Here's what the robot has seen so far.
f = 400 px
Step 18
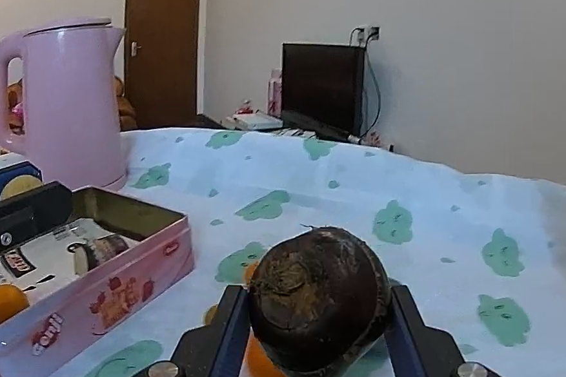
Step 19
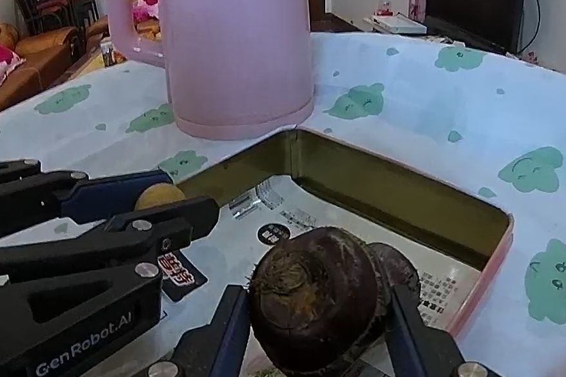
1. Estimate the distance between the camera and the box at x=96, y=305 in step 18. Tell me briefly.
Roughly 0.226 meters.
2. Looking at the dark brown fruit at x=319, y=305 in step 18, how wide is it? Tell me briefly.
0.043 meters or so.
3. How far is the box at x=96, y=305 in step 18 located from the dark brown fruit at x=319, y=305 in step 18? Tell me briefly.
Approximately 0.197 meters.
